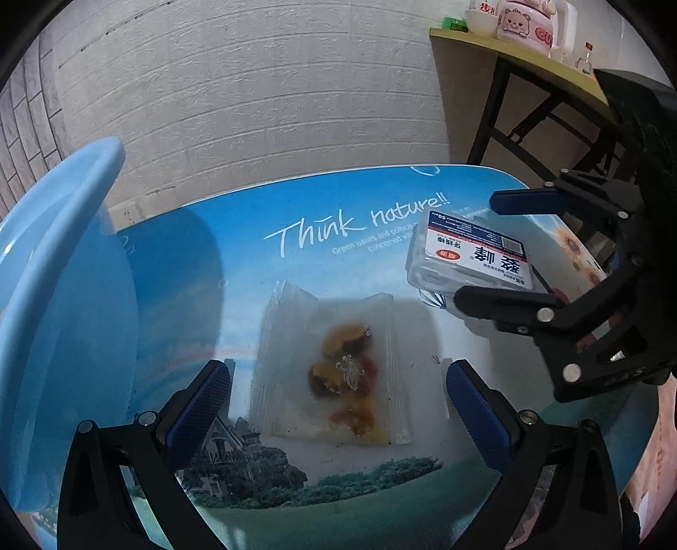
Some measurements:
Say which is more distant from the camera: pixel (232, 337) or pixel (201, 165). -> pixel (201, 165)
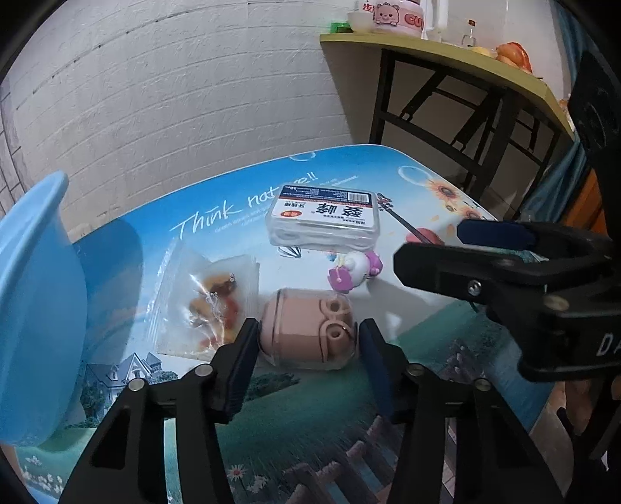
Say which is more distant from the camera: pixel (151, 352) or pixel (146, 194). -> pixel (146, 194)
